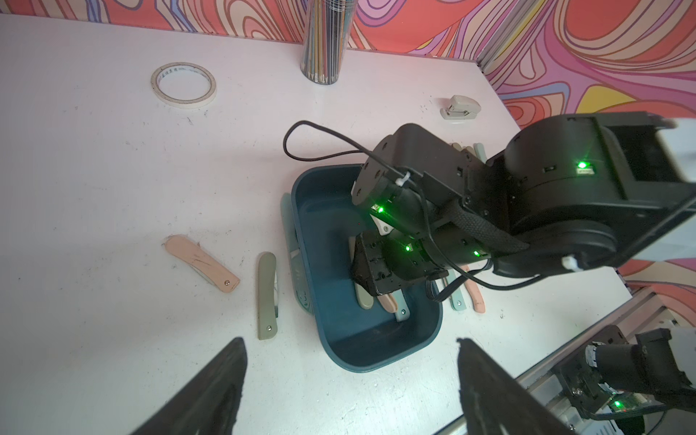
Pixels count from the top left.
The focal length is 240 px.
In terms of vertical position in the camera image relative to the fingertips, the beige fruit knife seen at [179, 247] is further up.
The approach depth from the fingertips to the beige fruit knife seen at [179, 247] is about 7.5 inches.
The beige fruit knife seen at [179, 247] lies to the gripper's left.
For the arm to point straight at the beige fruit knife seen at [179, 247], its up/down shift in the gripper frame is 3.3 inches down.
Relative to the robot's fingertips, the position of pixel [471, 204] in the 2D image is higher.
